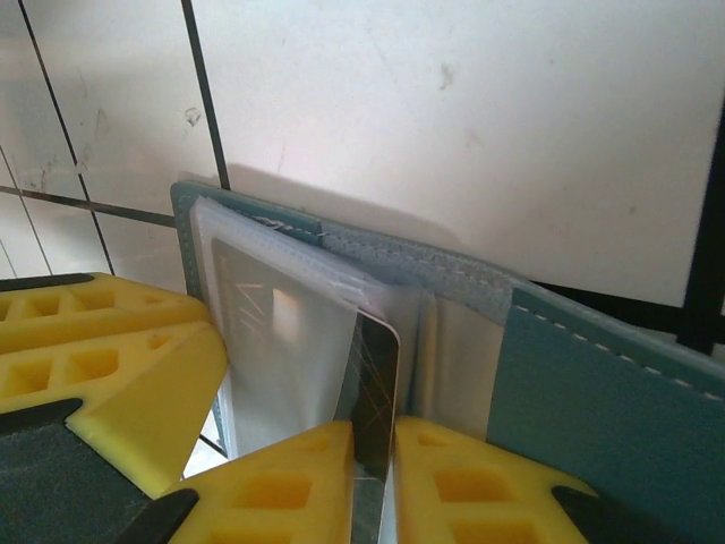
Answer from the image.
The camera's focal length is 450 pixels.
- the spot at (235, 280) distance from viewpoint: 11.6 cm
- closest between the spot at (101, 76) and the spot at (189, 341): The spot at (189, 341)
- distance from the spot at (189, 341) to the spot at (177, 112): 5.9 cm
